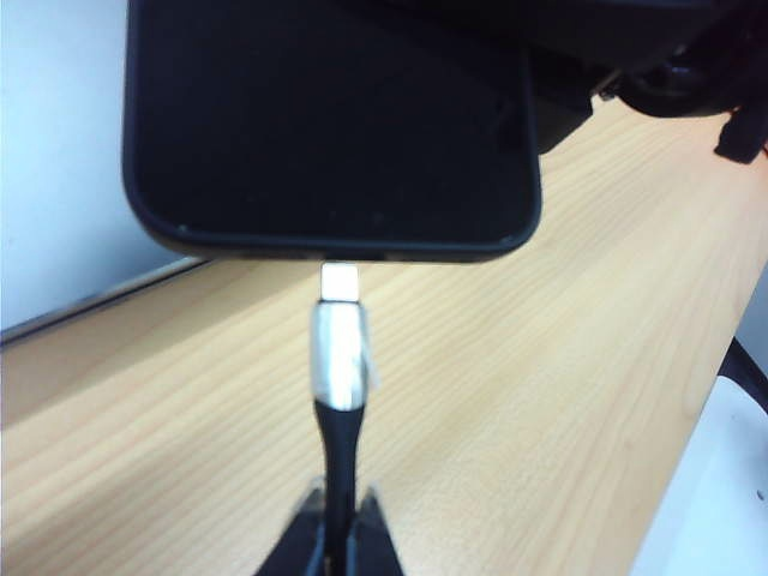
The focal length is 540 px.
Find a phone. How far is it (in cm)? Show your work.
Position in the image: (297, 129)
Edges: (124, 125), (534, 133)
Size in pixels = sqrt((534 - 124)**2 + (133 - 125)**2) = 410 px
True size ~ 7.6 cm
Distance = focal length * true size / size in pixels = 540 * 7.6 / 410 = 10.0 cm
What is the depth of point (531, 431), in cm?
24.4
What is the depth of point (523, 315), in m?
0.280
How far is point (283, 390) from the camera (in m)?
0.189
